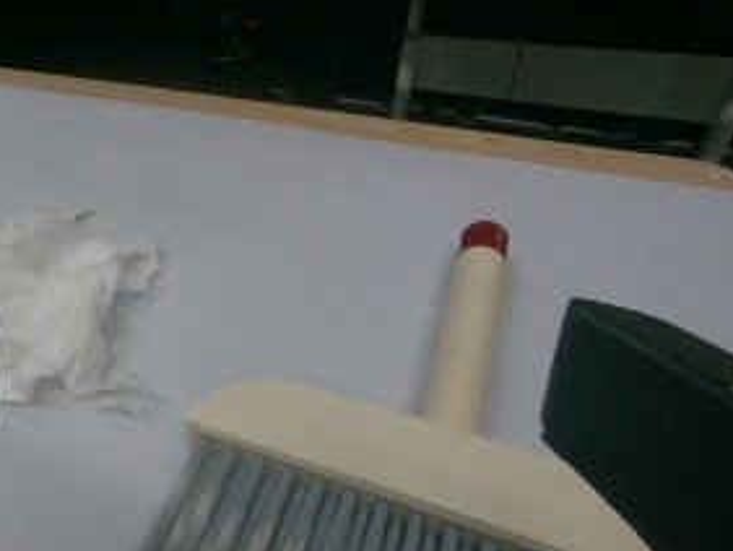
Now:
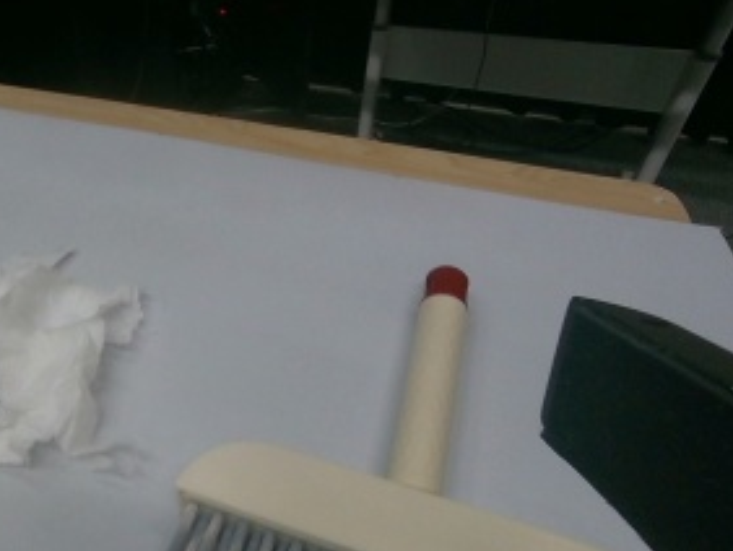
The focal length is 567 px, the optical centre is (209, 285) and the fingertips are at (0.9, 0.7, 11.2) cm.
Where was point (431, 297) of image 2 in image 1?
[469, 249]
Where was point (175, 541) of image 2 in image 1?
[182, 479]
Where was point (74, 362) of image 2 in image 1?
[84, 301]
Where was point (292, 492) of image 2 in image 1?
[313, 428]
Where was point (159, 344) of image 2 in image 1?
[176, 293]
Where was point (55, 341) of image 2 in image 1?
[67, 283]
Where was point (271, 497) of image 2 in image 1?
[289, 433]
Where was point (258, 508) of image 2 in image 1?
[275, 442]
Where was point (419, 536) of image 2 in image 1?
[456, 475]
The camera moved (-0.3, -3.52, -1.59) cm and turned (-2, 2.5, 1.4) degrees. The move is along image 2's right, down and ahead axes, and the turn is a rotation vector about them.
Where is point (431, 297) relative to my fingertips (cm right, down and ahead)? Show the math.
Same point in image 1: (469, 249)
Lens distortion: small
Without the rotation = (469, 249) rotated by (2, -2.5, -1.4) degrees = (439, 224)
Parallax in y = 224 − 297 = -73 px
Pixels from centre = 224 − 285 = -61 px
Depth = (focal length × move down − pixels from centre × move ahead) / parallax = (567 × (-3.52) − (-61) × (-1.59)) / (-73) = (-1995.84 − 96.99) / (-73) = -2092.83 / (-73) = 28.7 cm
Right of the camera = (x − centre x) × depth / focal length = (431 − 209) × 28.7 / 567 = 11.2 cm
Down from the camera = (y − centre y) × depth / focal length = (297 − 285) × 28.7 / 567 = 0.6 cm
Offset = (right, down, depth) − fingertips = (11.2, 0.6, 28.7) − (0.9, 0.7, 11.2) = (10.3, -0.1, 17.5) cm
If I closed now, would that point be between the fingertips? no
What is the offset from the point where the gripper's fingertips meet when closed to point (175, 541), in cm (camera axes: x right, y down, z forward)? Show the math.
Same point in image 1: (182, 479)
Lens distortion: small
Without the rotation = (182, 479) rotated by (2, -2.5, -1.4) degrees = (162, 459)
Parallax in y = 459 − 541 = -82 px
Pixels from centre = 459 − 285 = 174 px
Depth = (focal length × move down − pixels from centre × move ahead) / parallax = (567 × (-3.52) − 174 × (-1.59)) / (-82) = (-1995.84 − (-276.66)) / (-82) = -1719.18 / (-82) = 21.0 cm
Right of the camera = (x − centre x) × depth / focal length = (175 − 209) × 21.0 / 567 = -1.3 cm
Down from the camera = (y − centre y) × depth / focal length = (541 − 285) × 21.0 / 567 = 9.5 cm
Offset = (right, down, depth) − fingertips = (-1.3, 9.5, 21.0) − (0.9, 0.7, 11.2) = (-2.2, 8.8, 9.8) cm
If I closed now, would that point be between the fingertips? no
